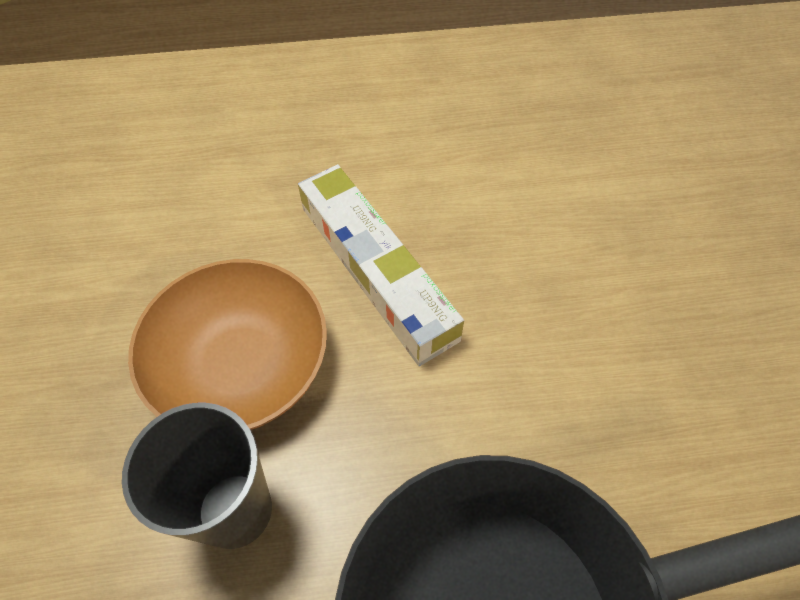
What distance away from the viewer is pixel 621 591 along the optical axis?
1.197 feet

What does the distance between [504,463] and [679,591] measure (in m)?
0.11

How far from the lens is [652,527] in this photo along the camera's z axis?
0.42 meters

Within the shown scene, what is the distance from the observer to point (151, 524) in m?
0.32

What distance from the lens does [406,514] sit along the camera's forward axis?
39.3cm

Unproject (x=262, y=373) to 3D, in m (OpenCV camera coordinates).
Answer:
(-0.105, 0.056, 0.479)

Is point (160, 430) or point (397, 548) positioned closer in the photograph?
point (160, 430)

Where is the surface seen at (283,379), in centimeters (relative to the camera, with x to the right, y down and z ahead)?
(-8.9, 6.0, 47.5)

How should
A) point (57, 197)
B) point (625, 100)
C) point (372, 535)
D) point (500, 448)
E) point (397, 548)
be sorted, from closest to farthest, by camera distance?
point (372, 535) → point (397, 548) → point (500, 448) → point (57, 197) → point (625, 100)

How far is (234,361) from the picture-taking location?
0.48 m

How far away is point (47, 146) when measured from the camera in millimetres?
607

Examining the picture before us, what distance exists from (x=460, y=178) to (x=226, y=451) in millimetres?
326

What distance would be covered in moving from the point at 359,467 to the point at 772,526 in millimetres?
253

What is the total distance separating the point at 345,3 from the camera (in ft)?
7.09

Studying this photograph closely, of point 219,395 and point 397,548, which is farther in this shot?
point 219,395

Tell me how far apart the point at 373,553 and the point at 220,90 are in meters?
0.49

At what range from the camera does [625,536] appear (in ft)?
1.10
